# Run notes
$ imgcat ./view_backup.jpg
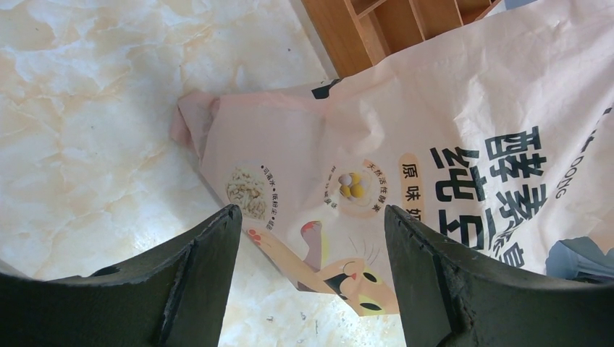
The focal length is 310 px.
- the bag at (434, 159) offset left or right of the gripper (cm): right: 6.1
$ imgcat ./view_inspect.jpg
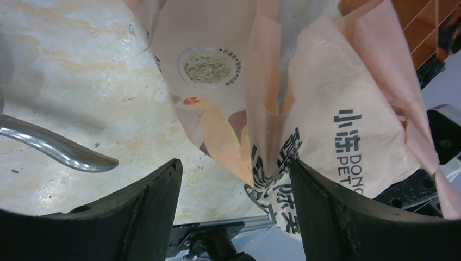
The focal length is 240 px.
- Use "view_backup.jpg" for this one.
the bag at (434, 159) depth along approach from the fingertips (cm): 2.5
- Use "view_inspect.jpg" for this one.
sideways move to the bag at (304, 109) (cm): right: 4.1
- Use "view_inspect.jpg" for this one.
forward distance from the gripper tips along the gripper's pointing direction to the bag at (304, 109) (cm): 1.7
